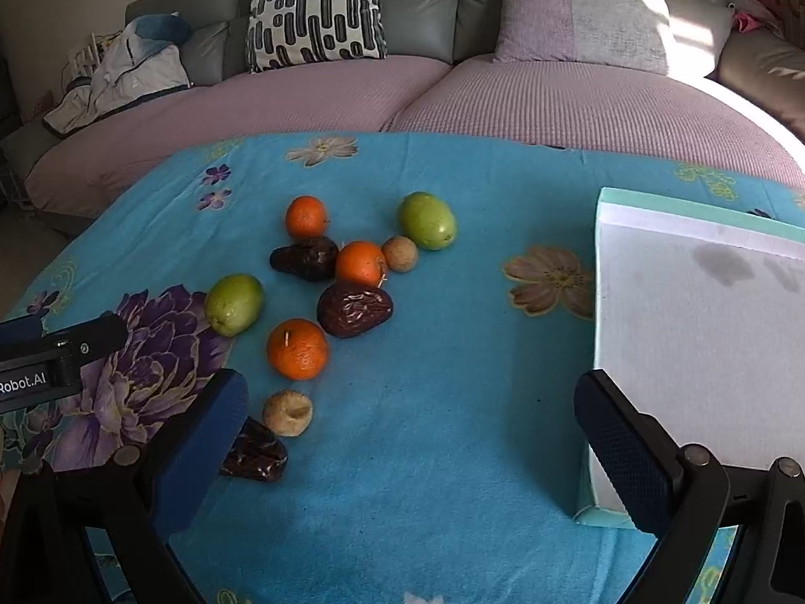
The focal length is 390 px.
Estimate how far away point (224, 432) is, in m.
0.086
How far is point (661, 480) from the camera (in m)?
0.056
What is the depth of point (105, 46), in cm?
133.8
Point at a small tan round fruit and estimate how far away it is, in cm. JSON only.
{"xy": [284, 410], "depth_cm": 17.6}
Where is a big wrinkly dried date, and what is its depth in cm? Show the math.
Position in the image: (352, 307)
Edge pixels: (317, 303), (388, 319)
Size in pixels = √((388 - 317)² + (319 - 303)²) = 73 px
Actual size ≈ 4.4 cm
Distance from the camera = focal length × actual size / size in pixels = 390 × 4.4 / 73 = 23.5 cm
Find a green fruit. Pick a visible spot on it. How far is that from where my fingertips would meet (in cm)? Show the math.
Where the fingertips would meet: at (411, 368), depth ≈ 12.9 cm
Green fruit: at (426, 218), depth ≈ 27.8 cm
Ahead = object depth - fingertip depth = 27.8 - 12.9 = 14.9 cm
Right of the fingertips ≈ 1.2 cm
Down from the fingertips ≈ -6.7 cm
Straight-line distance = √(ahead² + right² + down²) = √(14.9² + 1.2² + (-6.7)²) = 16.4 cm
